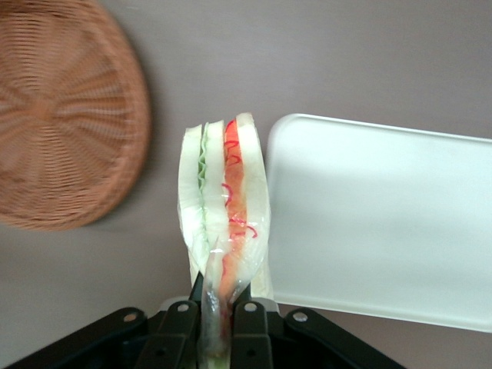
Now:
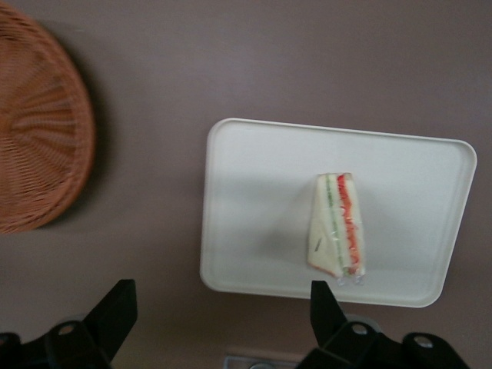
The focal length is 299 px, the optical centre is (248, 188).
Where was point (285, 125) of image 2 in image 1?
[359, 124]
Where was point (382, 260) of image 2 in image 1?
[452, 278]
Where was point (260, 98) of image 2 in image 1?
[333, 91]
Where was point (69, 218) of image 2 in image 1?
[110, 216]
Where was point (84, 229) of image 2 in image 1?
[125, 229]
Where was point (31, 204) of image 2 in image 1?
[72, 200]
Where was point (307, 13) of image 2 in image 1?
out of view
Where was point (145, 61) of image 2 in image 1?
[205, 44]
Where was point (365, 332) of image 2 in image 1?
on the gripper
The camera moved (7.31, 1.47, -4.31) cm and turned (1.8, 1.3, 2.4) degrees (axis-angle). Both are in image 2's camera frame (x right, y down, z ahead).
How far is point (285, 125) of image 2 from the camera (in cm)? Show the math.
Same point in image 1: (359, 124)
Lens distortion: small
Corrected for the turn = (359, 124) rotated by (-1.8, -1.3, -2.4) degrees = (348, 130)
Shift in x = 348 − 285 = 63 px
Pixels from centre = 348 − 248 = 100 px
Depth = (focal length × move right − pixels from centre × move ahead) / shift = (299 × 7.31 − 100 × (-4.31)) / 63 = (2185.69 − (-431)) / 63 = 2616.69 / 63 = 41.5 cm
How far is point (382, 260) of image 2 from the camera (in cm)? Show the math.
Same point in image 1: (452, 278)
Lens distortion: small
Corrected for the turn = (452, 278) rotated by (-1.8, -1.3, -2.4) degrees = (448, 278)
Shift in x = 448 − 382 = 66 px
Pixels from centre = 448 − 248 = 200 px
Depth = (focal length × move right − pixels from centre × move ahead) / shift = (299 × 7.31 − 200 × (-4.31)) / 66 = (2185.69 − (-862)) / 66 = 3047.69 / 66 = 46.2 cm
